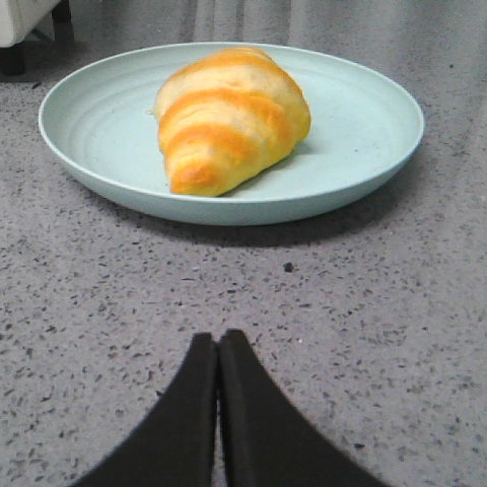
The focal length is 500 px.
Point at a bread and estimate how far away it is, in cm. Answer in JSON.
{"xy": [225, 116], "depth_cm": 23.3}
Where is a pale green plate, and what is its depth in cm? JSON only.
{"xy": [362, 123], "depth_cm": 29.7}
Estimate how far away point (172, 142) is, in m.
0.235
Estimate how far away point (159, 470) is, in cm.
6.4
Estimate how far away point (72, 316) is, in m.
0.181
